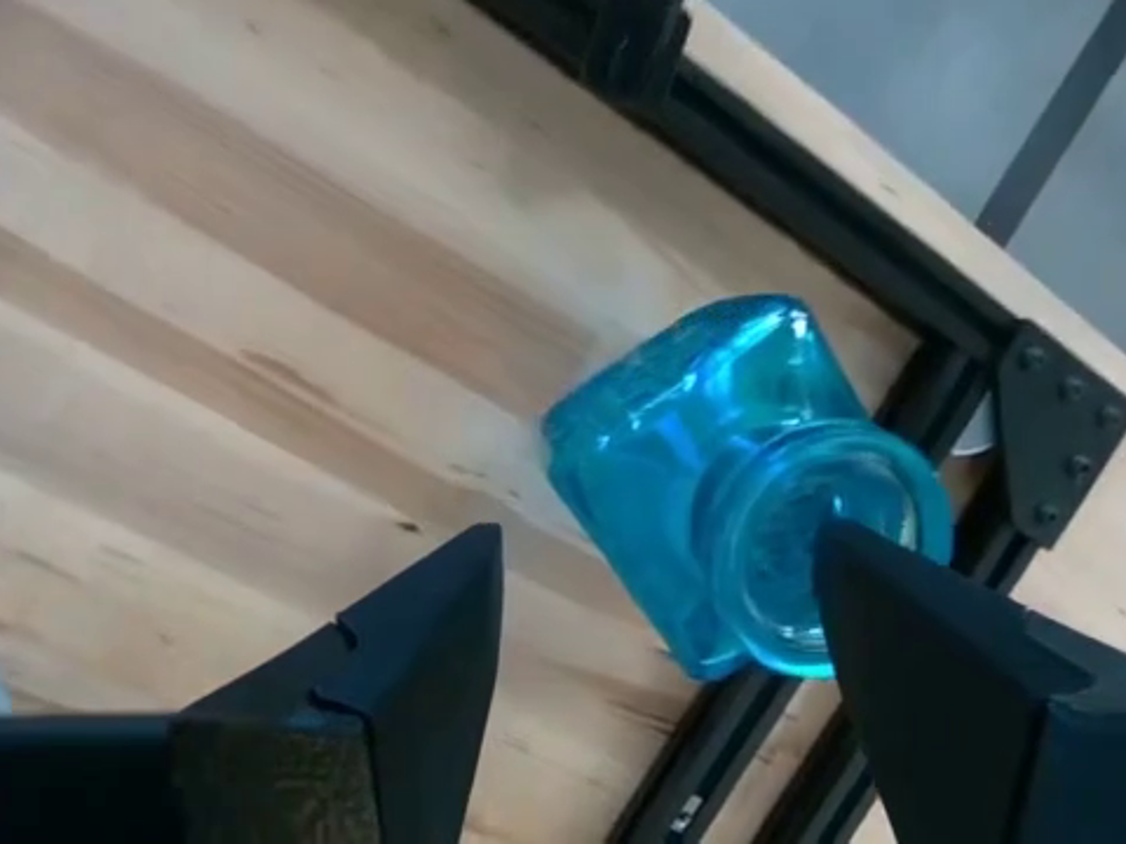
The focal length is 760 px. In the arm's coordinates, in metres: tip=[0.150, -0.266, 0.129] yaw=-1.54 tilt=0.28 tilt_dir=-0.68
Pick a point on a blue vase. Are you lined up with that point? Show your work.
Blue vase: pixel (718, 446)
Where the gripper would land: (588, 465)
Offset right in the image ≈ 0.025 m
Offset up in the image ≈ 0.006 m
Image right, in the arm's axes = (cos(yaw), sin(yaw)) = (cos(-1.54), sin(-1.54)) = (0.031, -1.000)
Image up, in the arm's axes = (-sin(yaw), cos(yaw)) = (1.000, 0.031)
Move = offset right × image right + offset up × image up = 0.025 × (0.031, -1.000) + 0.006 × (1.000, 0.031) = (0.007, -0.025) m
Goal = tip + move = (0.150, -0.266) + (0.007, -0.025) = (0.157, -0.291) m
Distance to move = √(0.007² + (-0.025)²) = 0.026 m
Lined up (within 0.02 m)? 0.026 ≥ 0.02, so no
